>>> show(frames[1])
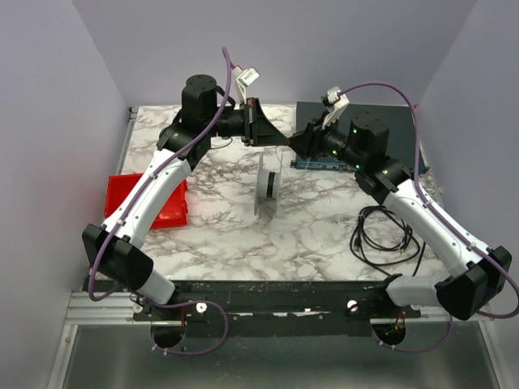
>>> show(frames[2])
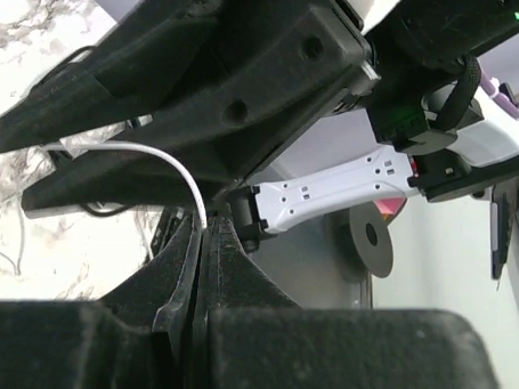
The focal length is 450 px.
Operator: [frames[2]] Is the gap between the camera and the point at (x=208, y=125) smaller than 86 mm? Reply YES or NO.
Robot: NO
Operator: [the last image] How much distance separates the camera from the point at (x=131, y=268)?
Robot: Estimated at 585 mm.
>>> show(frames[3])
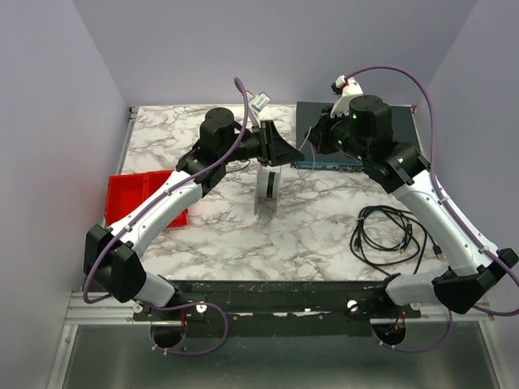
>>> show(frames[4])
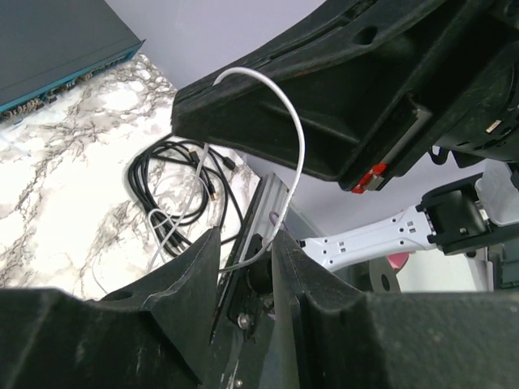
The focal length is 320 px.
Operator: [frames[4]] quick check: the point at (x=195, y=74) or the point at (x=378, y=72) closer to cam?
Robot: The point at (x=378, y=72) is the nearer one.
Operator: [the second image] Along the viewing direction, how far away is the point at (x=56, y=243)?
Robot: The depth is 509 mm.
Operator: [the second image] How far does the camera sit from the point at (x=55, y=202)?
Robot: Close to 154 mm.
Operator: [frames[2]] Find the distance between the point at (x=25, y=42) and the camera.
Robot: I'd estimate 554 mm.
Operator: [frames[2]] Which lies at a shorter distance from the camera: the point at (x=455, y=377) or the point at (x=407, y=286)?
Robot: The point at (x=455, y=377) is the nearer one.
